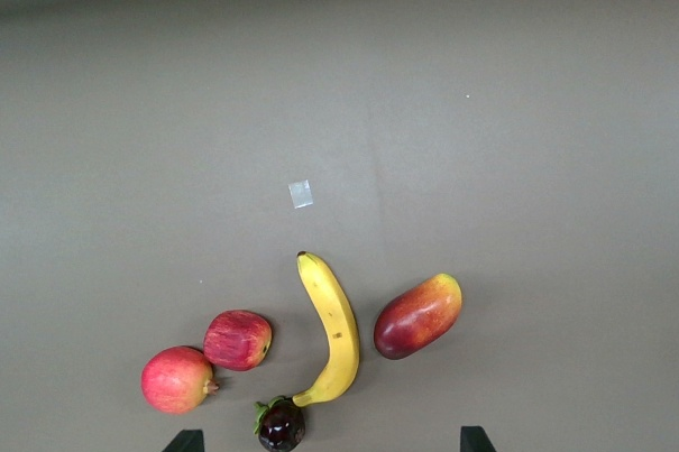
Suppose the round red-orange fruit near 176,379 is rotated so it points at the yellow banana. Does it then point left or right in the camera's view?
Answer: right
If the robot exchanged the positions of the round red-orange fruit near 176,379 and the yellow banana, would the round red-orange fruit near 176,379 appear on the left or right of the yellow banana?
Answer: right
